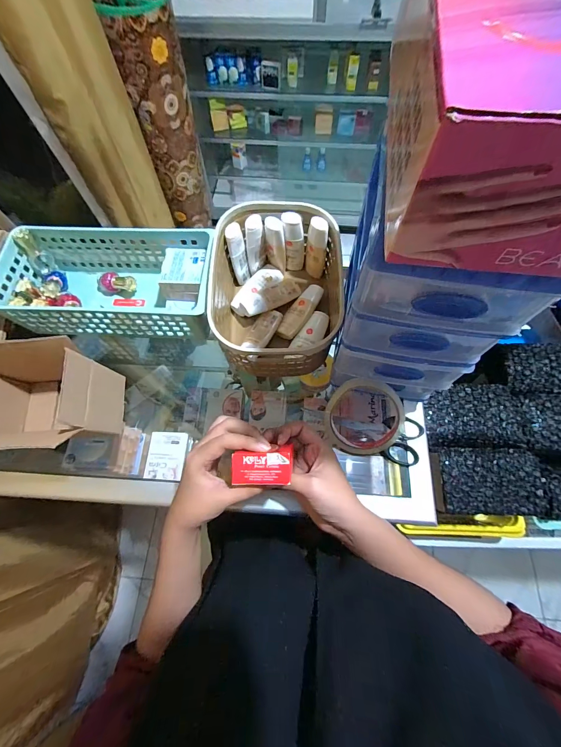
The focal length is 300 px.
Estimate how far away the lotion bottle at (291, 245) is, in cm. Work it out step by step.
Edge pixels: (291, 211), (297, 271)
Actual span: about 8.9 cm
Apparent span = sqrt((297 - 291)^2 + (271 - 211)^2) = 60 px
Distance from the camera = focal length * actual span / apparent span = 300 * 8.9 / 60 = 44.5 cm
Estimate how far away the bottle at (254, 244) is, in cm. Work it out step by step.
Edge pixels: (252, 214), (256, 272)
Actual span: about 8.5 cm
Apparent span = sqrt((256 - 252)^2 + (272 - 214)^2) = 58 px
Distance from the camera = focal length * actual span / apparent span = 300 * 8.5 / 58 = 44.0 cm
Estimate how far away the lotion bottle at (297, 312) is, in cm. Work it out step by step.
Edge pixels: (320, 286), (280, 337)
Actual span: about 9.6 cm
Apparent span = sqrt((320 - 280)^2 + (337 - 286)^2) = 65 px
Distance from the camera = focal length * actual span / apparent span = 300 * 9.6 / 65 = 44.3 cm
